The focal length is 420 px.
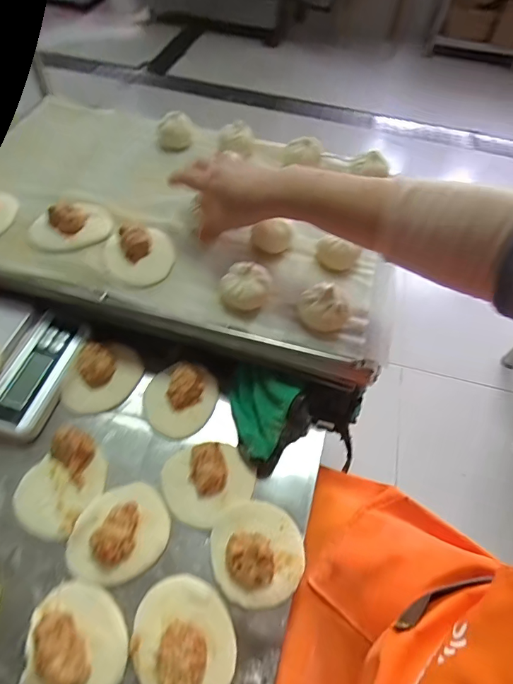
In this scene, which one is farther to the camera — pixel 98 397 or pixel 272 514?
pixel 98 397

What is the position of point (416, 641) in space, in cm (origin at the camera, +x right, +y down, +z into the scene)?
(13.6, 25.4, 35.6)

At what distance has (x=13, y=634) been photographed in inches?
14.29

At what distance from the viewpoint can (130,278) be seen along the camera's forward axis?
1.612ft

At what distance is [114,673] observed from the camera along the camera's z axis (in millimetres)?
347

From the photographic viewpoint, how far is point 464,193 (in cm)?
35.1

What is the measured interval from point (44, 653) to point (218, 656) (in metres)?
0.139

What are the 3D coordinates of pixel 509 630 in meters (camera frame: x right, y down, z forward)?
(0.147, 0.168, 0.244)

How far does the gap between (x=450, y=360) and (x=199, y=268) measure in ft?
3.928

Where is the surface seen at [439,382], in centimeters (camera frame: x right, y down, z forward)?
(64.1, 14.3, 147.4)

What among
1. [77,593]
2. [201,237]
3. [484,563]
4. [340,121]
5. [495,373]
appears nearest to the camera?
[77,593]

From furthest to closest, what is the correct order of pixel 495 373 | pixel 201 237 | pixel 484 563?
1. pixel 495 373
2. pixel 201 237
3. pixel 484 563

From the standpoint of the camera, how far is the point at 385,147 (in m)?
2.615

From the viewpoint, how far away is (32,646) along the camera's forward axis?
338 millimetres

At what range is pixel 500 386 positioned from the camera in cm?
145.6

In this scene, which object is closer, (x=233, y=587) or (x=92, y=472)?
(x=233, y=587)

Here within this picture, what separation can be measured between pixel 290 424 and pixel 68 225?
1.171 ft

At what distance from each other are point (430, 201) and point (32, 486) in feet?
1.523

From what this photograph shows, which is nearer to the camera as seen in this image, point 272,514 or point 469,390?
point 272,514

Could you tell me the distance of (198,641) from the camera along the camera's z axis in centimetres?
34.6

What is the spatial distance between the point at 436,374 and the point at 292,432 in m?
1.160

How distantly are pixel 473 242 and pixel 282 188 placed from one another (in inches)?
6.94

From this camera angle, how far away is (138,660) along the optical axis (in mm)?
350
